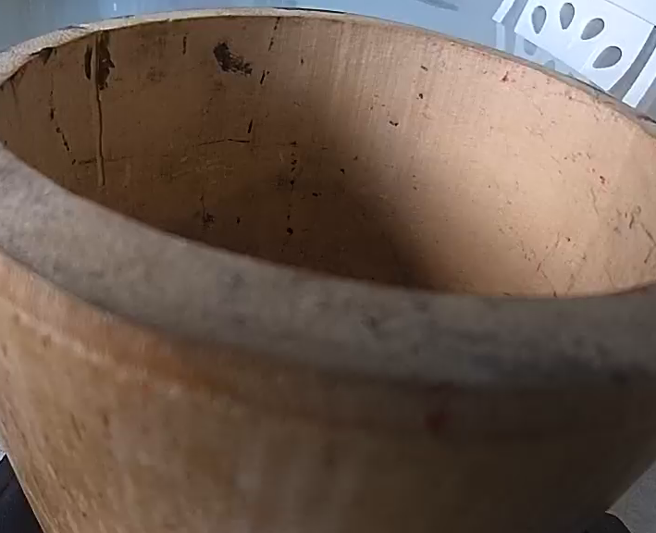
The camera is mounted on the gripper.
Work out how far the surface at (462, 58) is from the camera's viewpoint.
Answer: 9.4 cm
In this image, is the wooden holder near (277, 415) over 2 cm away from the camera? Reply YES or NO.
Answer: YES
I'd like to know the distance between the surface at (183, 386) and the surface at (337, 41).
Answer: 8.1 cm
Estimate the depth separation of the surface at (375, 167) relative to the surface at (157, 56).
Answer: 2.5 cm
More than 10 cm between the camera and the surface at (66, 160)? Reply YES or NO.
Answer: NO
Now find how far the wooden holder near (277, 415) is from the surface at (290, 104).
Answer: 7.9 cm
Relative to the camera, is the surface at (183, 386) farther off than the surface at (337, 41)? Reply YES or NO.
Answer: NO
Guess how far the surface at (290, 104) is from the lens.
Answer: 10.1 cm
